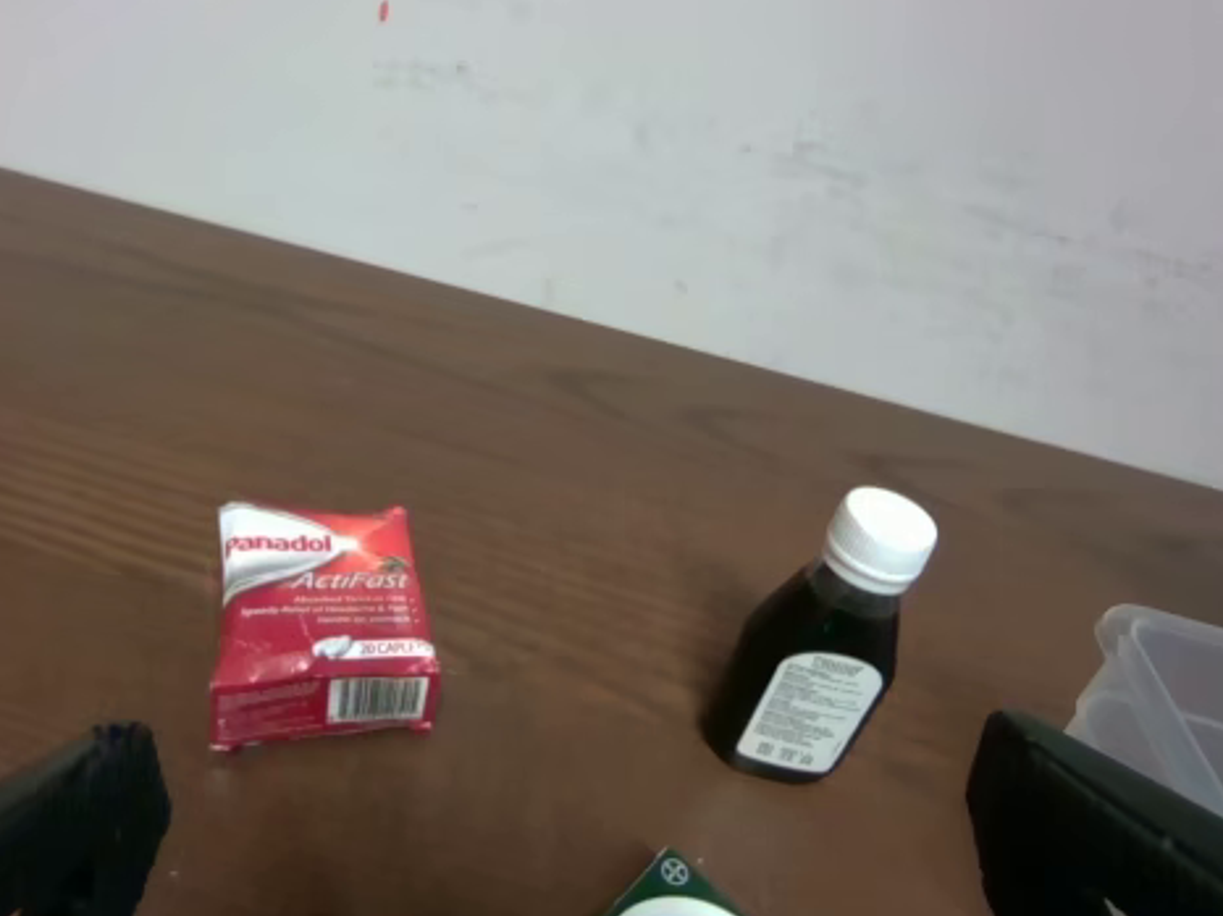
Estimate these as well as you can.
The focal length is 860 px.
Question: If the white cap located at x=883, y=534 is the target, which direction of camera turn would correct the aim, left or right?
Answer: right

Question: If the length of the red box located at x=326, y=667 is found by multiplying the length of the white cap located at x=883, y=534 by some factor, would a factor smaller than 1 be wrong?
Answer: yes

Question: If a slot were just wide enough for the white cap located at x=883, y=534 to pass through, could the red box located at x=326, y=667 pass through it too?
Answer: no

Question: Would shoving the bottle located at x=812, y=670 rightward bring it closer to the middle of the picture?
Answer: no

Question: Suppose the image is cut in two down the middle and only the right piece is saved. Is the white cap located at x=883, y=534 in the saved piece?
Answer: yes

